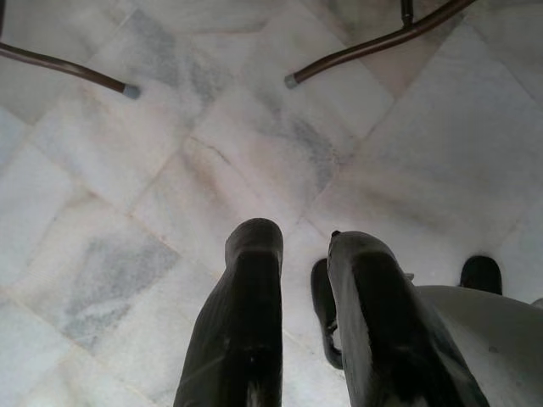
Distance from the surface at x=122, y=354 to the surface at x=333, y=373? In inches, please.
That's roughly 15.6 in.
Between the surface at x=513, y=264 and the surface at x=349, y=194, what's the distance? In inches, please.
It's about 12.9 in.
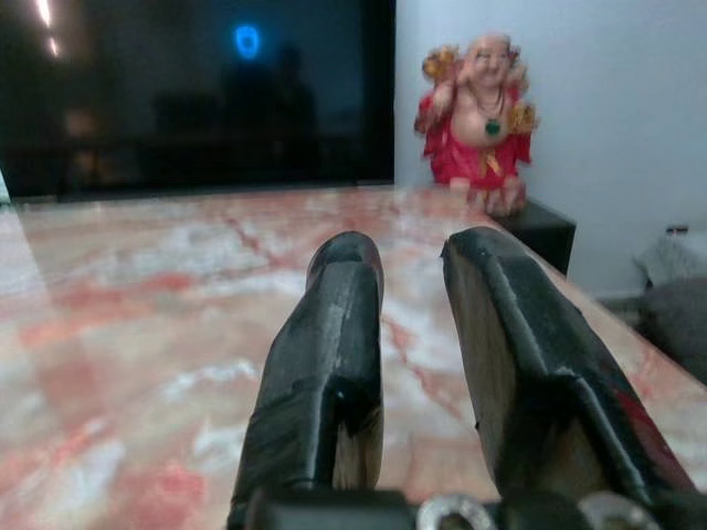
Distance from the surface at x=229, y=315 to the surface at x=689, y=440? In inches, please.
That's roughly 13.7 in.
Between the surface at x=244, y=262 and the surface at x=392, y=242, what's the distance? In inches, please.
It's about 7.4 in.
